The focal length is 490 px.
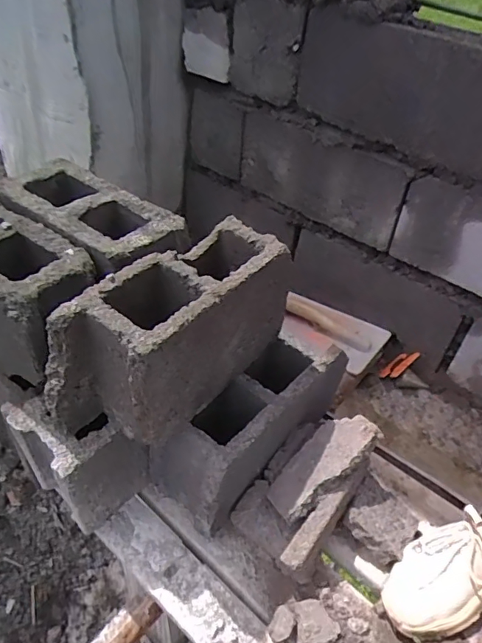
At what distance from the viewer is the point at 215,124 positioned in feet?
3.973

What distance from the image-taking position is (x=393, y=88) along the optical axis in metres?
0.896

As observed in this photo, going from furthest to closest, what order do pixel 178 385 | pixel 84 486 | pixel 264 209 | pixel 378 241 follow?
1. pixel 264 209
2. pixel 378 241
3. pixel 84 486
4. pixel 178 385

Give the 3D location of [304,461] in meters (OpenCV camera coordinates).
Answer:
(0.095, 0.208, 0.733)

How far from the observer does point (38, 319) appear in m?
0.563

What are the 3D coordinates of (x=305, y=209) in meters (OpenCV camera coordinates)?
(0.153, -0.265, 1.172)

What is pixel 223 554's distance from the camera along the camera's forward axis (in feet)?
2.429

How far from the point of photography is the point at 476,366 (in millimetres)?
1054

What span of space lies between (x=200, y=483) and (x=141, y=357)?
9.51 inches

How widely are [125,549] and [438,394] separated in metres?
0.733

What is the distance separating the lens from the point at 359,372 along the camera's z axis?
109.2cm

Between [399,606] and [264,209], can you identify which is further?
[264,209]

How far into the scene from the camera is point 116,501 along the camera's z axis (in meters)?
0.769

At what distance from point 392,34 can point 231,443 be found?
2.470 feet

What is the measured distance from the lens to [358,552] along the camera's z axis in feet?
2.421

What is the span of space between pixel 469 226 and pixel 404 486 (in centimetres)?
47.8

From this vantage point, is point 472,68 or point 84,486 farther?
point 472,68

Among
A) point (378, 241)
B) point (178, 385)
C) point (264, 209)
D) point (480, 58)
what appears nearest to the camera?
point (178, 385)

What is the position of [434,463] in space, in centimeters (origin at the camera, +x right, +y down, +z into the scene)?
(39.9, 29.3, 101.9)

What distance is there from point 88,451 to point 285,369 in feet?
1.132

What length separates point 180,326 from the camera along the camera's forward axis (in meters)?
0.526

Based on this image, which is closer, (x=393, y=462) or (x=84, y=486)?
(x=84, y=486)

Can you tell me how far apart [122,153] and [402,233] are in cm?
73.2
